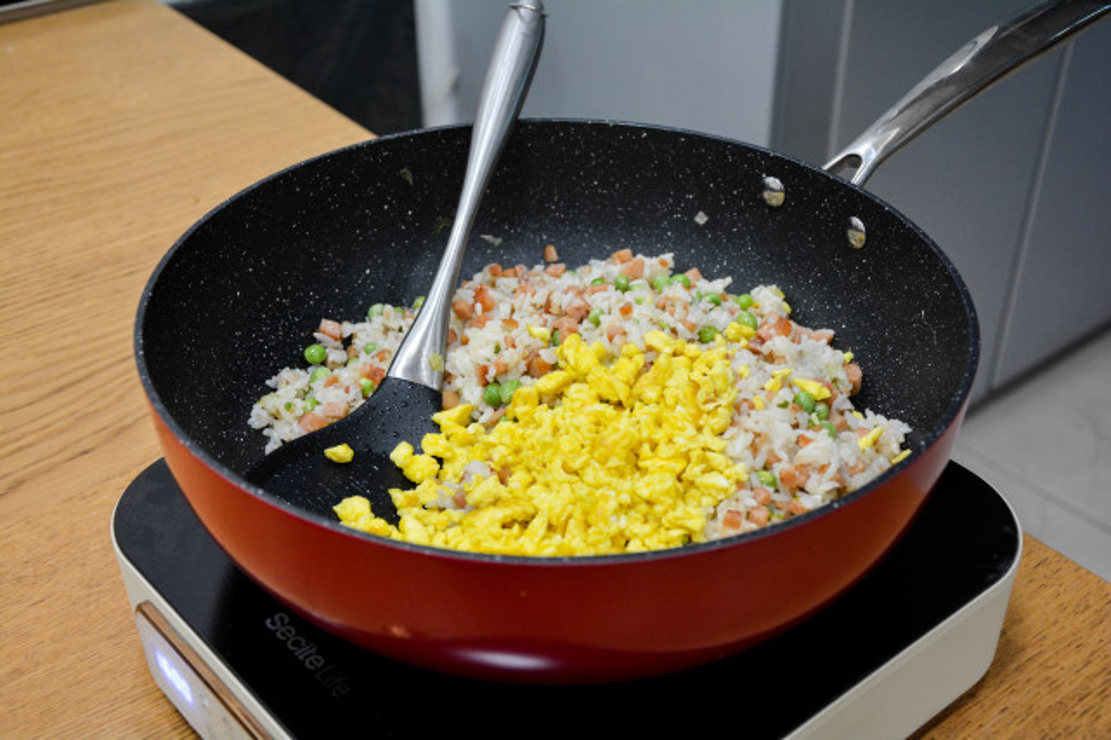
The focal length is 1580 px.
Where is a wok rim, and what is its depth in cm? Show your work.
Pixel: (564, 562)
Edges: (141, 368), (973, 375)
Size in the image = √((973 - 141)² + (375 - 368)²) = 832 px
True size ≈ 30.0 cm
Depth = focal length · true size / size in the image = 1580 · 30.0 / 832 = 57.0 cm
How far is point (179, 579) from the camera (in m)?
0.660
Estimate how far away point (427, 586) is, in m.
0.546
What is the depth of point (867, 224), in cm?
76.2
